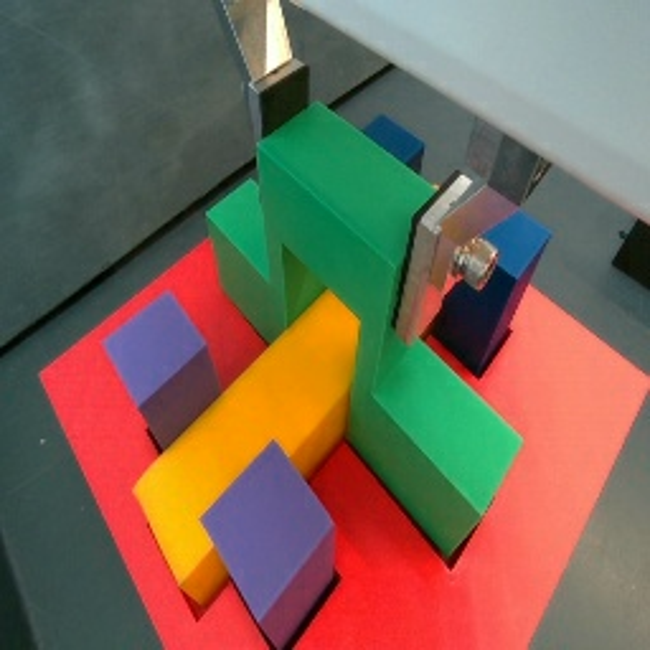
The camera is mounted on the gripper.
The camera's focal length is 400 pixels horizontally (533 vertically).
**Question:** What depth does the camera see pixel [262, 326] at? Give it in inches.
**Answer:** Around 8.3 inches.

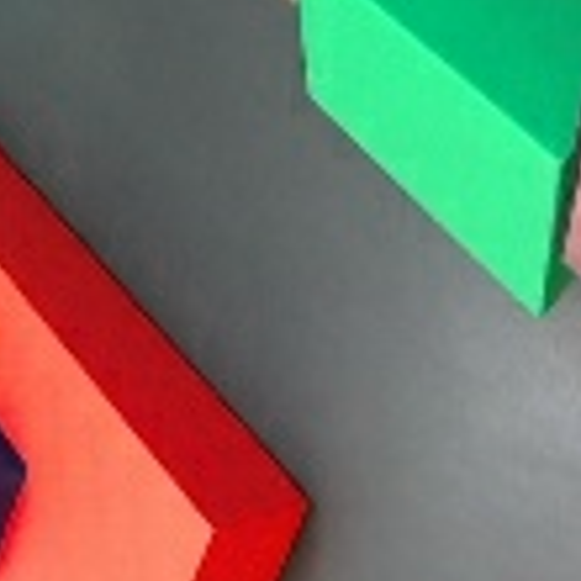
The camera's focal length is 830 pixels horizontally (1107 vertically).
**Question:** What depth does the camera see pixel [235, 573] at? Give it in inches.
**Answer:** Around 9.7 inches.

